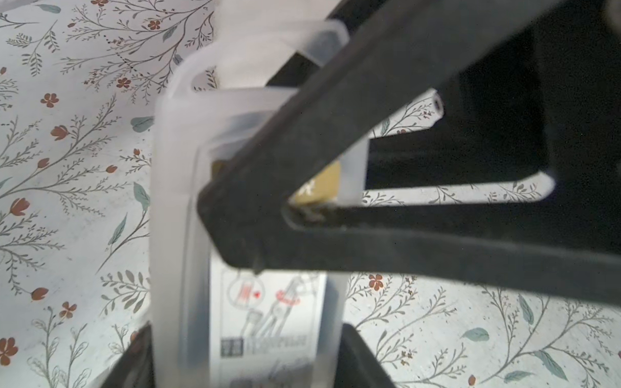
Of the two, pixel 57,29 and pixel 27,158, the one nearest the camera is pixel 27,158.
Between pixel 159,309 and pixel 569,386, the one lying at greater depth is pixel 569,386.
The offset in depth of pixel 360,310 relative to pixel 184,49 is -2.0 inches.
